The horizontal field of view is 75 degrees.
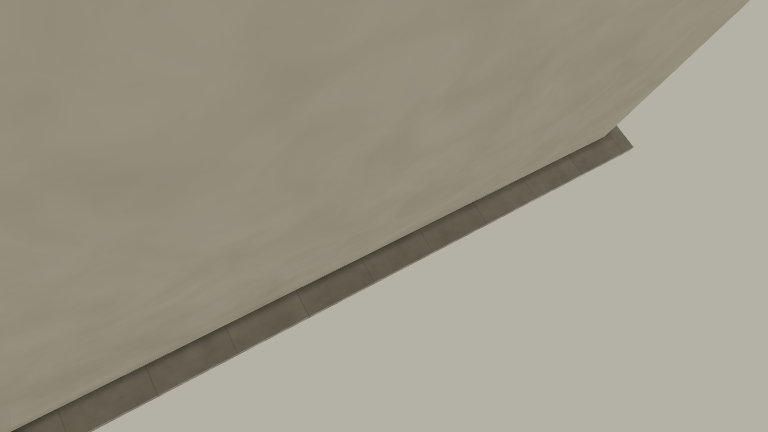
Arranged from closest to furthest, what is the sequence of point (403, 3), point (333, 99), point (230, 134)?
point (403, 3) < point (230, 134) < point (333, 99)

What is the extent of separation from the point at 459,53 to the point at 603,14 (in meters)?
0.616

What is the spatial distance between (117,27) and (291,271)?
1704 millimetres

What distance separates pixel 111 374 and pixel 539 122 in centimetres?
227.0

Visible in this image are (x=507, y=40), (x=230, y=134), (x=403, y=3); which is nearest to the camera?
(x=403, y=3)

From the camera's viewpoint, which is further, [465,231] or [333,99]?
[465,231]

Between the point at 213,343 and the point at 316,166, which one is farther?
the point at 213,343

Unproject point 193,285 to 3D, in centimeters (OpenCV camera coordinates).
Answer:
(-69.3, 25.3, 184.0)

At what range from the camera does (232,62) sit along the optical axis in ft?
3.048

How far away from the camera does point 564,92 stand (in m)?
2.142

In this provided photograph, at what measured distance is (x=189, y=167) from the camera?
3.794 feet

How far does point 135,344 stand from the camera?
2090mm

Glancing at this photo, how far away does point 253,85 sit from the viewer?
3.343ft

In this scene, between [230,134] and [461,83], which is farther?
[461,83]

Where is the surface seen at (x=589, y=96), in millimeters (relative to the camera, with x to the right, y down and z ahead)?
(976, -568, 2402)

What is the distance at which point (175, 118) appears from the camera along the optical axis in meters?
0.983

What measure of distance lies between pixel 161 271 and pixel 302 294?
1.186 metres

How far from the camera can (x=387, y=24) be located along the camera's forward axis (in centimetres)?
107.5

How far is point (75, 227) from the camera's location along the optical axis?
3.702 feet

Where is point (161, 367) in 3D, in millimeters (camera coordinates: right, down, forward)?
(-1081, 736, 2456)

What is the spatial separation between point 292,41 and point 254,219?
766mm

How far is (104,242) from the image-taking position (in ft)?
4.101

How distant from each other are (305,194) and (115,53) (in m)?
0.901
